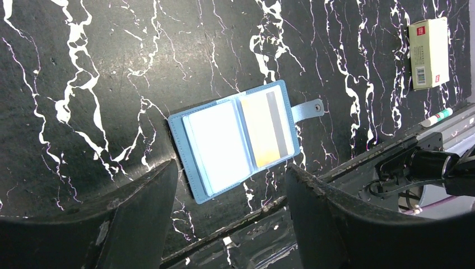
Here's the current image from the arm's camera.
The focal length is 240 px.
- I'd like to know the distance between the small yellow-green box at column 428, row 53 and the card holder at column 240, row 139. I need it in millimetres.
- about 373mm
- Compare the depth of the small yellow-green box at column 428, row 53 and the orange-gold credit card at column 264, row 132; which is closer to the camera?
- the orange-gold credit card
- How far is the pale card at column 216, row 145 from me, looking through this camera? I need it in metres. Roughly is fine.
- about 0.27m
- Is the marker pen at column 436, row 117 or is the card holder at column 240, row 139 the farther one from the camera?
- the marker pen
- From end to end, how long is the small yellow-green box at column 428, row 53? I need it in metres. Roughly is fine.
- about 0.11m
